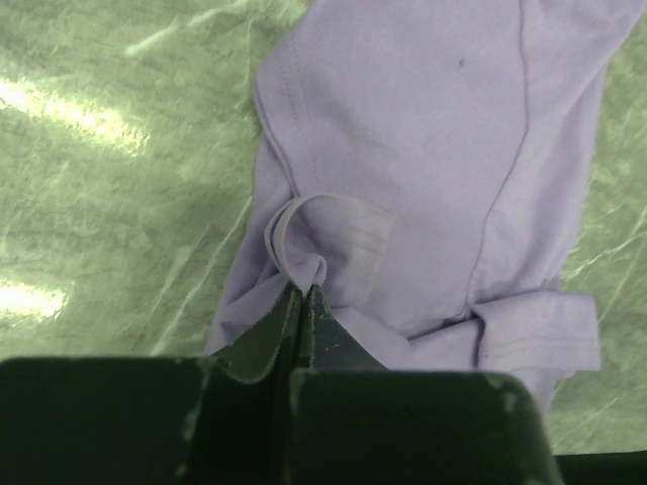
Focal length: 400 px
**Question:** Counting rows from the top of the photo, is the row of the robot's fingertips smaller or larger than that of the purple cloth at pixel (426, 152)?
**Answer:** larger

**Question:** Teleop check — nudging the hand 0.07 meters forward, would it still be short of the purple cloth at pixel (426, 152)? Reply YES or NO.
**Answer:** YES

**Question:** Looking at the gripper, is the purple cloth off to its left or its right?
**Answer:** right

